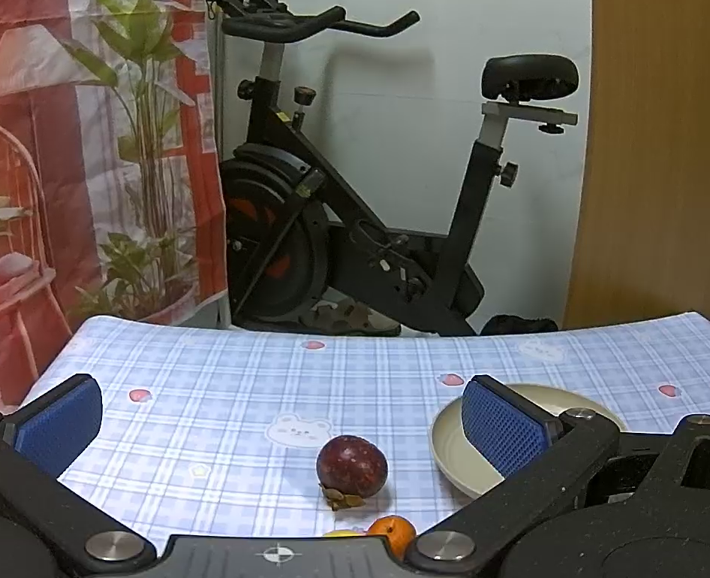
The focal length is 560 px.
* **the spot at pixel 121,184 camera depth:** 109 centimetres
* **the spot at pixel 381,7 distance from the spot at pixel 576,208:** 74 centimetres
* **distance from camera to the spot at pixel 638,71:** 66 centimetres
